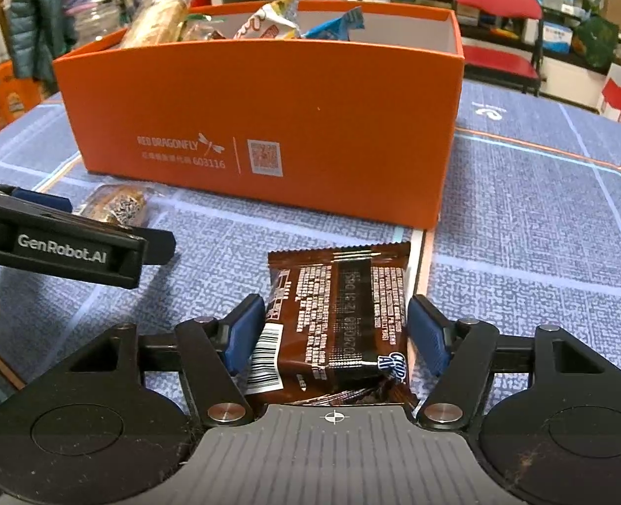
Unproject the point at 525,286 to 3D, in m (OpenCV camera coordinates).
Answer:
(0.114, 0.020, 0.173)

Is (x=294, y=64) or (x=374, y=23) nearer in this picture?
(x=294, y=64)

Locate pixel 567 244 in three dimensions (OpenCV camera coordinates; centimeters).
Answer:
(16.0, -0.2, 19.0)

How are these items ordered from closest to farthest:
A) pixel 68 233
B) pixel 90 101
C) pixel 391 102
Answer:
pixel 68 233
pixel 391 102
pixel 90 101

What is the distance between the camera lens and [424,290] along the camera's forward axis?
0.582 feet

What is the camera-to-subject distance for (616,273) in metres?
0.17

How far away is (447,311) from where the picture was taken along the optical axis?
0.548 feet

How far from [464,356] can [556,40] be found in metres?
1.48

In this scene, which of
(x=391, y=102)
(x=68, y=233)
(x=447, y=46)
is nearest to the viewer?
(x=68, y=233)

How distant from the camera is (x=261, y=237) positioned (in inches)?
8.26

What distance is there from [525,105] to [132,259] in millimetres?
415

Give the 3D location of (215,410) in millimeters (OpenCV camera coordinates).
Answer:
(-18, 29, 62)

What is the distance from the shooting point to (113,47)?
0.26m

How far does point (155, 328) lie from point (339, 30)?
17.8 cm

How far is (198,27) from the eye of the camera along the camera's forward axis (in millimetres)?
228

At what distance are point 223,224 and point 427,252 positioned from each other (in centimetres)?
12.1

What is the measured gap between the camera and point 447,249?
196 mm

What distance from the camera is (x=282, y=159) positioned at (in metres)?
0.20

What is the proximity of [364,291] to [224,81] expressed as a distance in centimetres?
12.7

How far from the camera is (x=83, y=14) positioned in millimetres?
338

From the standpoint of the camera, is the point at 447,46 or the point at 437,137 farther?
the point at 447,46

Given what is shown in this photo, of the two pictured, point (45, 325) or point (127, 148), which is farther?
point (127, 148)

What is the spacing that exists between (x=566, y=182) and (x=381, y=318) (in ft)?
0.70
